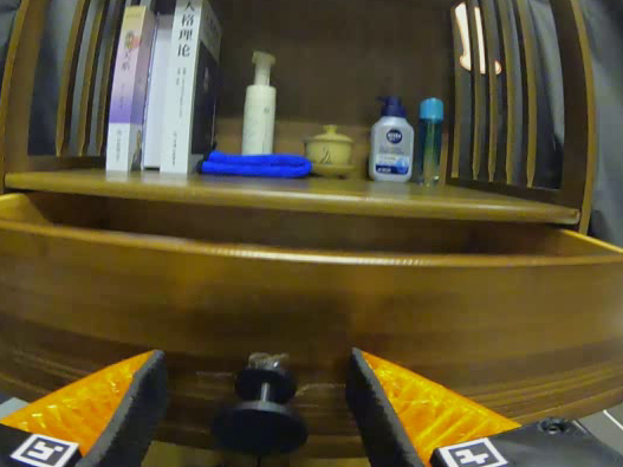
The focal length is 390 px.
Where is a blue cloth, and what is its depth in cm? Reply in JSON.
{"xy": [221, 164], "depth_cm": 45.8}
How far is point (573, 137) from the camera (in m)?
0.27
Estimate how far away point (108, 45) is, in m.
0.45
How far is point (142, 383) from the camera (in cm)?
11.3
